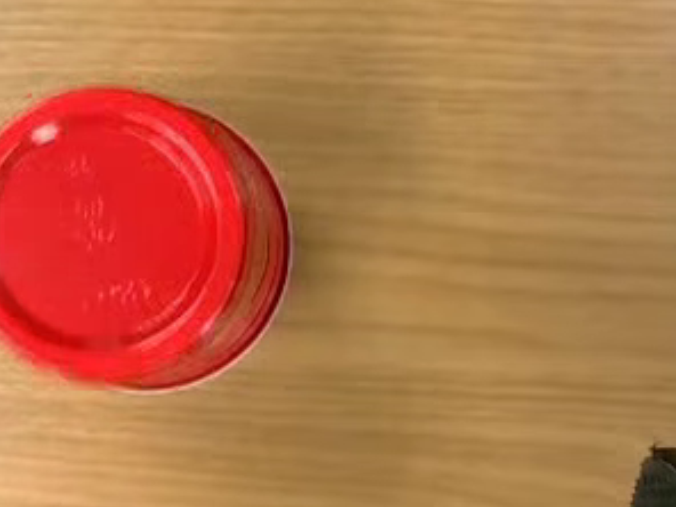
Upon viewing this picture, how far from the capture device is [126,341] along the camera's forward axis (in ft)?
0.59

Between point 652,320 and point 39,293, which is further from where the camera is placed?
point 652,320

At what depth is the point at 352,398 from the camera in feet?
0.98

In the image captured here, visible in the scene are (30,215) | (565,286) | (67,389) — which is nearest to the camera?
(30,215)

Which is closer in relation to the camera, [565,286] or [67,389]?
[67,389]

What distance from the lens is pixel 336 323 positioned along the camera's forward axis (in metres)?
0.30

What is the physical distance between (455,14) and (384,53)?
1.09 inches

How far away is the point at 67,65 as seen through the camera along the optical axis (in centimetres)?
28.7

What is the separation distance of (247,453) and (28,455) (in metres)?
0.07

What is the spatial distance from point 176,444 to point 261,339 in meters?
0.04

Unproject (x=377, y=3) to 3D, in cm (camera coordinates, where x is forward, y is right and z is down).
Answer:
(30.1, 1.4, -8.5)

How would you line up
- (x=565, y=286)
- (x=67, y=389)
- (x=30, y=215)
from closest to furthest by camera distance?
(x=30, y=215) < (x=67, y=389) < (x=565, y=286)

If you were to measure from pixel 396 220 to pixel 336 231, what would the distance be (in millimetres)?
20

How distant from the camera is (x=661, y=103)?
313 millimetres

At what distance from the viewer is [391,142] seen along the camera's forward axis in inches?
11.87

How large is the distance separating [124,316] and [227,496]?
5.15 inches

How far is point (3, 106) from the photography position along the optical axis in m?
0.28

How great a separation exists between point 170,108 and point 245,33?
0.403 feet

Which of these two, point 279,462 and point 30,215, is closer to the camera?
point 30,215

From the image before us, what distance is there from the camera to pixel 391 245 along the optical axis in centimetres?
30.1

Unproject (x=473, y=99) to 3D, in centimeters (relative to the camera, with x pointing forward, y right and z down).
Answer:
(30.5, 4.5, -5.2)

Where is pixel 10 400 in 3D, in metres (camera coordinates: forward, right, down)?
(0.284, -0.107, 0.049)

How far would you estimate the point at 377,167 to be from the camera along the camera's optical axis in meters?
0.30
